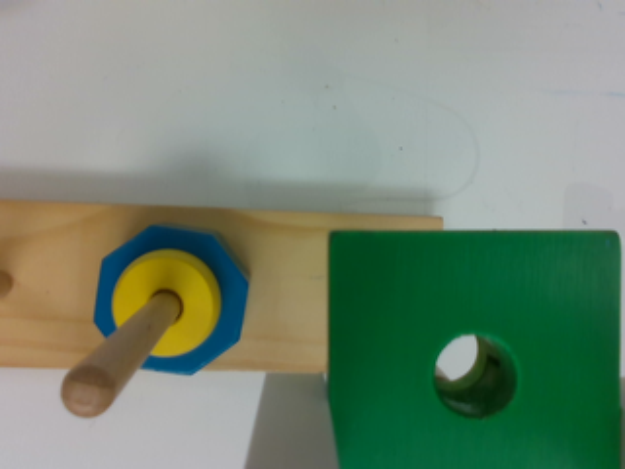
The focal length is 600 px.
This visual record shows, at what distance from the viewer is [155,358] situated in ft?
0.931

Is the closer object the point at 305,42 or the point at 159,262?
the point at 159,262

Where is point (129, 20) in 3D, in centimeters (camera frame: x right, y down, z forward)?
(-9.9, -11.5, 32.6)

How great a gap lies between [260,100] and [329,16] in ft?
0.195

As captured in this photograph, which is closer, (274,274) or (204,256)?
(204,256)

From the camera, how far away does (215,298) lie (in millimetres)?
274

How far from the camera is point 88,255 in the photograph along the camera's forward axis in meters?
0.312

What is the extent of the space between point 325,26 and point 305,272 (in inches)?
5.35

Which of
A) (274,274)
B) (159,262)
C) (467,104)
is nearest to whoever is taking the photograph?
(159,262)

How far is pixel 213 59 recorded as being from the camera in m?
0.329

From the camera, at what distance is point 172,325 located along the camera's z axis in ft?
0.876

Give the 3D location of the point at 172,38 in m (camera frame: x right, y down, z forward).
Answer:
(-0.077, -0.106, 0.328)

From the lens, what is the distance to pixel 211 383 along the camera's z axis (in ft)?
1.112

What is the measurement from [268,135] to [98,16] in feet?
0.361

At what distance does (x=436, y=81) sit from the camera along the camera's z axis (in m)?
0.336

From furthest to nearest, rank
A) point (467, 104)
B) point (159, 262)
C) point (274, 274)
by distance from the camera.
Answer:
point (467, 104) > point (274, 274) > point (159, 262)

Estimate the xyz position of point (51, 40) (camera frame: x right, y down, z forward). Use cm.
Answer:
(-14.1, -10.4, 32.4)

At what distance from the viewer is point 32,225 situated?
0.310 metres

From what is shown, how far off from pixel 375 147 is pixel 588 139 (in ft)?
0.398

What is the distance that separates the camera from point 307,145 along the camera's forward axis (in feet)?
1.098

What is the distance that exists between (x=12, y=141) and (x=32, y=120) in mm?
16

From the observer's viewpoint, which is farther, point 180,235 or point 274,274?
point 274,274

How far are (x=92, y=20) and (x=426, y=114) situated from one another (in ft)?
0.619
